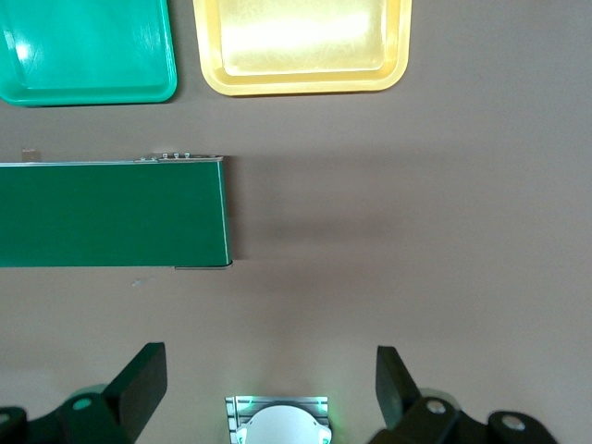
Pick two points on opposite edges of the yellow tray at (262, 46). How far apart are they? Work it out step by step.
Real size ≈ 26.5 cm
Edge pixels: (199, 47), (408, 47)
Apparent size = 408 - 199 = 209 px
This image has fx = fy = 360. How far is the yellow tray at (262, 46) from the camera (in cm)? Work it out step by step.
Depth = focal length × real size / apparent size = 360 × 26.5 / 209 = 45.6 cm
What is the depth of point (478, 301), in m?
0.598
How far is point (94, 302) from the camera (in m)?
0.627
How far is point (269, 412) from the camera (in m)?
0.672
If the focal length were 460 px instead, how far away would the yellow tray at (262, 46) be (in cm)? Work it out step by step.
Depth = focal length × real size / apparent size = 460 × 26.5 / 209 = 58.3 cm
